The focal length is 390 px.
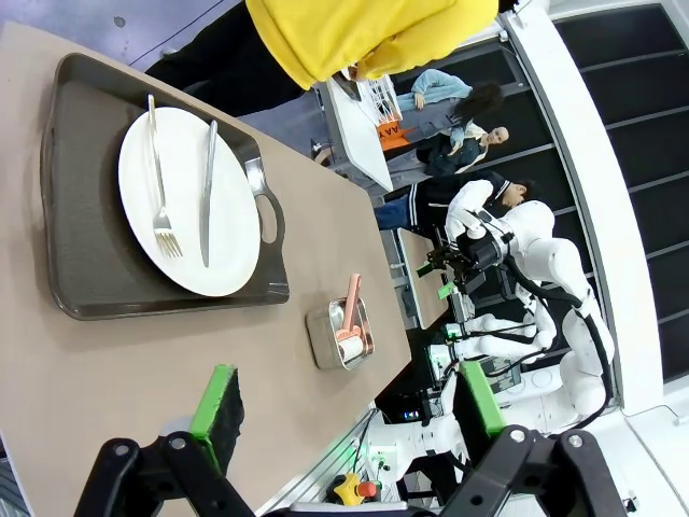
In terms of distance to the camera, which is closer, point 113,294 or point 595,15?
point 113,294

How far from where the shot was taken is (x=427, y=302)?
2346 mm

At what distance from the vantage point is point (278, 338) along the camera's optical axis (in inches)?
23.26

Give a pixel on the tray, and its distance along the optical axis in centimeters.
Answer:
(74, 215), 31.1 centimeters

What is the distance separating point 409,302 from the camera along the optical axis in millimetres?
2180

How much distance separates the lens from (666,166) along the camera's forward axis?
10.242ft

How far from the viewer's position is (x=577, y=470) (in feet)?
0.250

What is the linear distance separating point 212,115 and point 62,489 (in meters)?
0.513

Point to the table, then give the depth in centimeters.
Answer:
(129, 365), 33.5 centimeters

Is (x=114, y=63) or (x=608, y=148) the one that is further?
(x=608, y=148)

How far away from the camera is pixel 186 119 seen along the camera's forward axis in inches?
18.62

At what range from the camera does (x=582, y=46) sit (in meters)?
3.340

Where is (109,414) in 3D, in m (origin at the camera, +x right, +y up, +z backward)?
(-0.213, -0.136, -0.295)

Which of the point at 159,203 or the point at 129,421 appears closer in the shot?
the point at 129,421

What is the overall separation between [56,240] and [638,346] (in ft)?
15.444

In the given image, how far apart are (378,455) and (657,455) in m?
3.120

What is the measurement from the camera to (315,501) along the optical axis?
2.550ft

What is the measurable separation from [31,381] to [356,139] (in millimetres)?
1376

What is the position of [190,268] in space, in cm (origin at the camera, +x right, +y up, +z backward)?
(-17.8, -0.5, -43.2)
